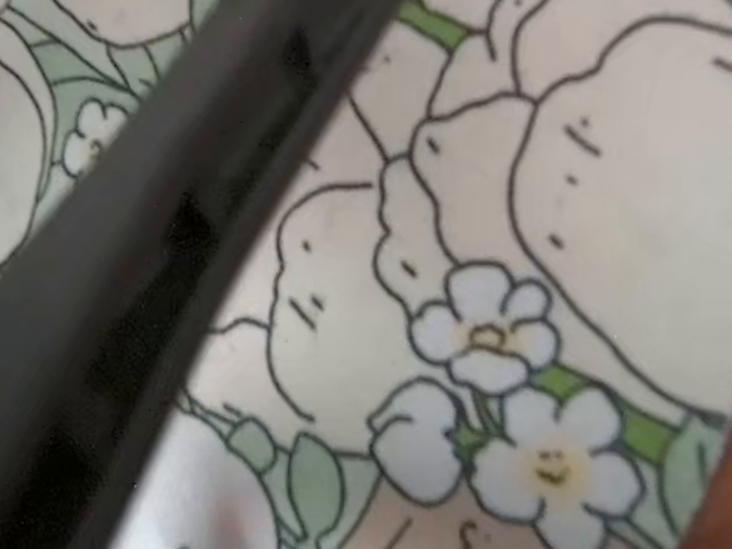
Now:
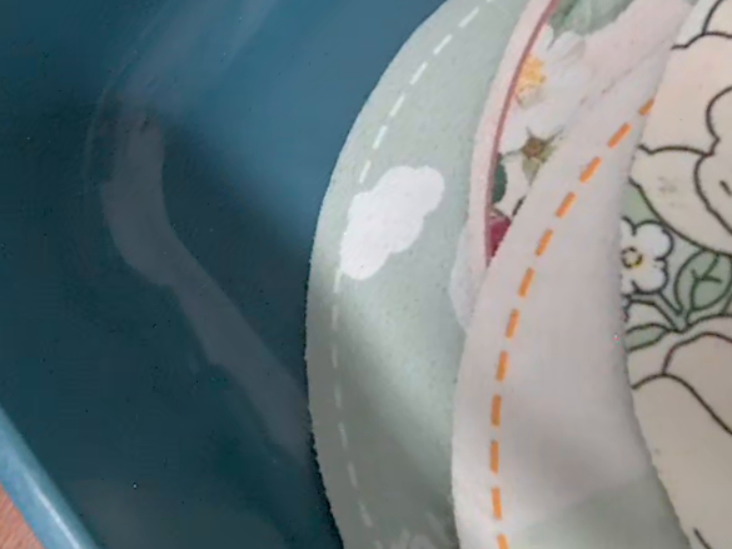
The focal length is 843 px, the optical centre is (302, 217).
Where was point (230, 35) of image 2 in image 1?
out of view
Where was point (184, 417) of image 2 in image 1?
out of view
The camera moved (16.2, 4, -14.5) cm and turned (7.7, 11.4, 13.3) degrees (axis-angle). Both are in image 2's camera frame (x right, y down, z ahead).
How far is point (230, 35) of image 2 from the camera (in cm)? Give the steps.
Same point in image 1: out of view, so can't triangulate
Estimated depth ≈ 20.3 cm
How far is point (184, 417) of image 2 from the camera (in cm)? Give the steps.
Same point in image 1: out of view, so can't triangulate
Estimated depth ≈ 18.0 cm
